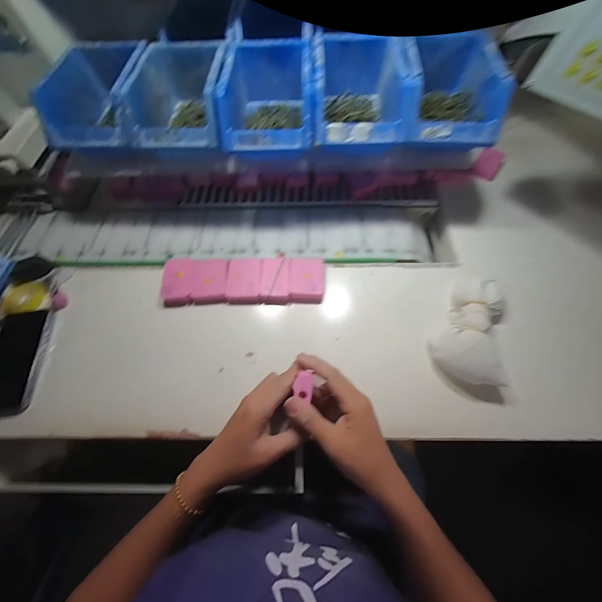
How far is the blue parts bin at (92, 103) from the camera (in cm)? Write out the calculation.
Opposite edges: (144, 42), (53, 148)
Actual size ≈ 21.4 cm
Apparent size = √((144 − 53)² + (148 − 42)²) = 140 px
Focal length ≈ 250 px
Distance = focal length × actual size ÷ apparent size = 250 × 21.4 ÷ 140 = 38.2 cm
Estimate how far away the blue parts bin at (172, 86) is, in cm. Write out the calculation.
Opposite edges: (165, 40), (166, 153)
Actual size ≈ 17.0 cm
Apparent size = √((166 − 165)² + (153 − 40)²) = 113 px
Distance = focal length × actual size ÷ apparent size = 250 × 17.0 ÷ 113 = 37.6 cm
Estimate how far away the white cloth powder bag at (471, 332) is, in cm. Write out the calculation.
Opposite edges: (470, 278), (470, 384)
Actual size ≈ 14.6 cm
Apparent size = 384 − 278 = 106 px
Distance = focal length × actual size ÷ apparent size = 250 × 14.6 ÷ 106 = 34.4 cm
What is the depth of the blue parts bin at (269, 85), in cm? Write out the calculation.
Opposite edges: (261, 40), (261, 155)
Actual size ≈ 17.1 cm
Apparent size = 155 − 40 = 115 px
Distance = focal length × actual size ÷ apparent size = 250 × 17.1 ÷ 115 = 37.2 cm
